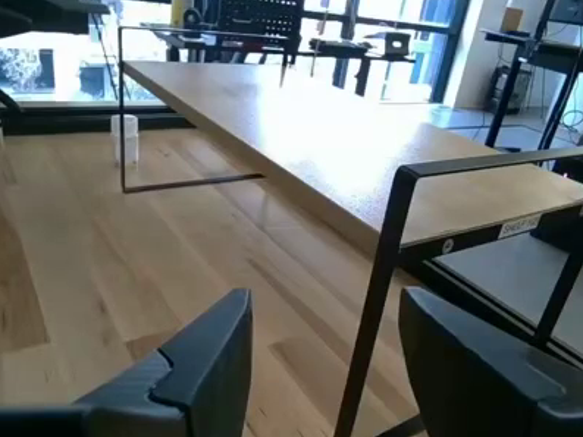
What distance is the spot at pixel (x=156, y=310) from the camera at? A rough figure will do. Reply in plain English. Seen from the camera, the spot at pixel (x=156, y=310) lies at a depth of 37cm.
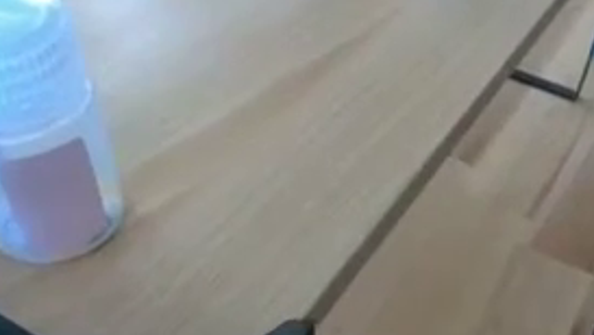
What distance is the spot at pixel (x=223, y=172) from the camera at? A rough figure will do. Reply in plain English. Seen from the camera, the spot at pixel (x=223, y=172) lies at a depth of 21cm.
